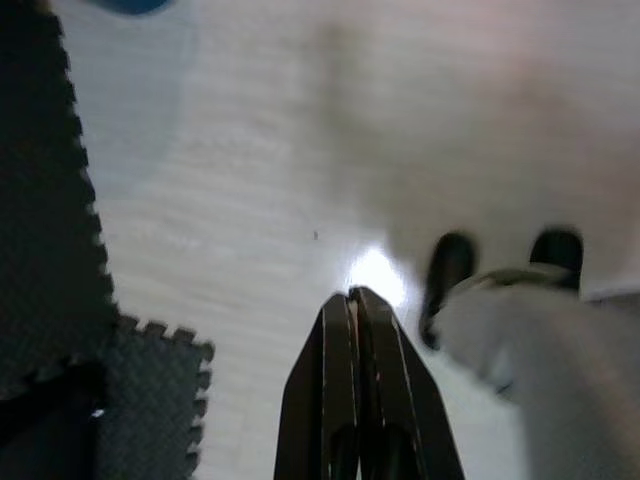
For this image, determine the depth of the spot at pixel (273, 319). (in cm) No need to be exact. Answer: 69 cm
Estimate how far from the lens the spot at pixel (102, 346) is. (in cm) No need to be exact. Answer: 73 cm
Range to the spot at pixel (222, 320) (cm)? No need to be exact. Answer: 72 cm
